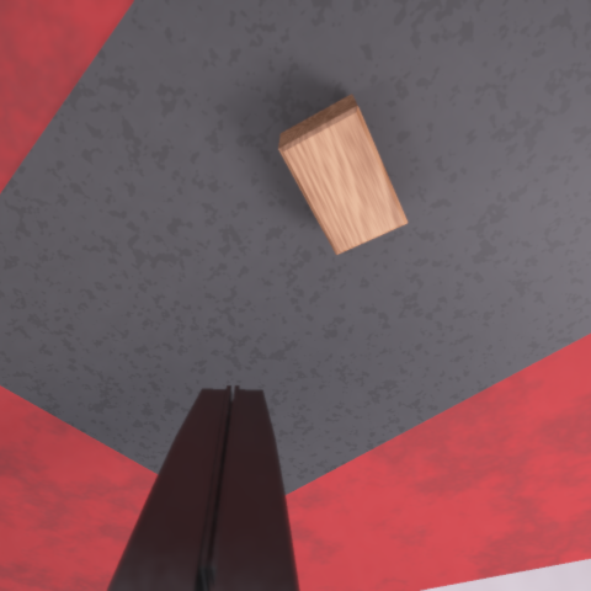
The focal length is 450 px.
- How far should I advance the hand so its fingertips are level with the block, in centimeters? Round it.
- 9 centimeters.
- Advance the TCP 20 centimeters along its approach direction: would it remain short of point (16,88)? Return a boolean.
- False
- If you want to line up with the block, is it a left or a right move?
- Right.
- Relative to the gripper, is point (16,88) on the left? Return a boolean.
- True
